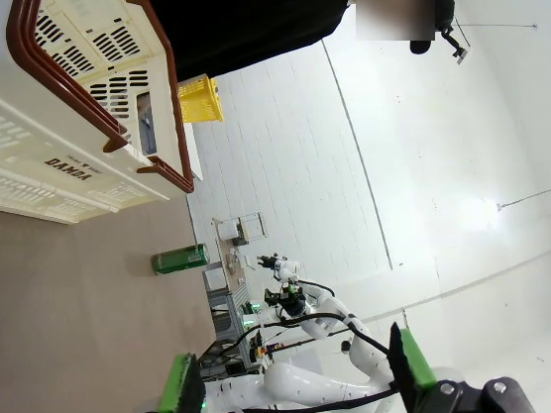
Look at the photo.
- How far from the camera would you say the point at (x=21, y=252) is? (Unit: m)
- The point at (x=21, y=252) sits about 0.352 meters away.
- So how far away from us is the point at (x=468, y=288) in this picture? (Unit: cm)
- About 391.2 centimeters.
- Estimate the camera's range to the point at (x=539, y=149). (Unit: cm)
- Close to 371.3 centimeters.
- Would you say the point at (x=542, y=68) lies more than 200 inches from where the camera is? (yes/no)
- No
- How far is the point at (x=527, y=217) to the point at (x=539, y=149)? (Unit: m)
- They're about 0.908 meters apart.
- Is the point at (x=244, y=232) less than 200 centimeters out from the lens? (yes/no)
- No
